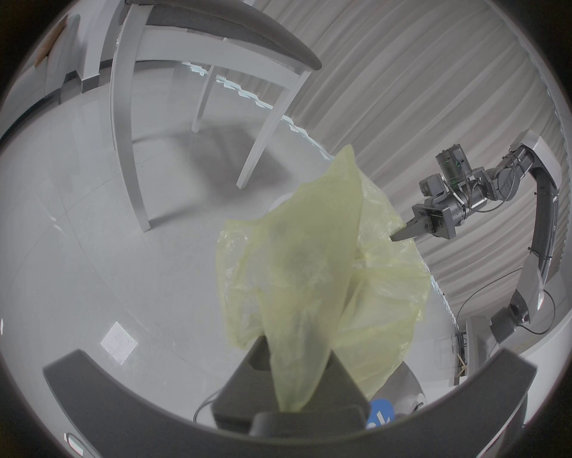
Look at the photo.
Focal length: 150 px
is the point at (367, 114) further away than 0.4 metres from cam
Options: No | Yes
Yes
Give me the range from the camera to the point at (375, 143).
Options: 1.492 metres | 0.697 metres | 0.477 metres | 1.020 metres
1.020 metres
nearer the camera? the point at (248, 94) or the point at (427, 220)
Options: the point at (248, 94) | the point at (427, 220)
the point at (427, 220)
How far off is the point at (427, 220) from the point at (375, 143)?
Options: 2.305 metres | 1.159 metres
1.159 metres
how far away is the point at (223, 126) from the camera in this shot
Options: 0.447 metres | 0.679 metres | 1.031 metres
0.679 metres
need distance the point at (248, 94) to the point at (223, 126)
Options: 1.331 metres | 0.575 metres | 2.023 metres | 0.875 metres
0.875 metres
